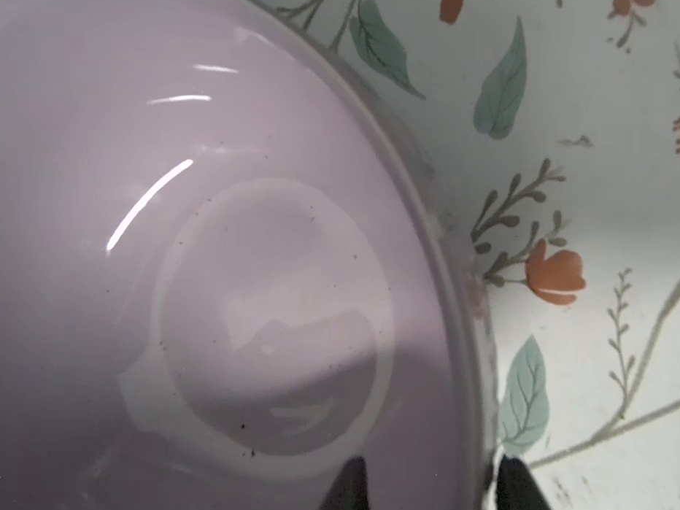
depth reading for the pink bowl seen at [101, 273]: 162 mm.
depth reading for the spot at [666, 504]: 120 mm.
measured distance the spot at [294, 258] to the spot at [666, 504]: 119 mm.
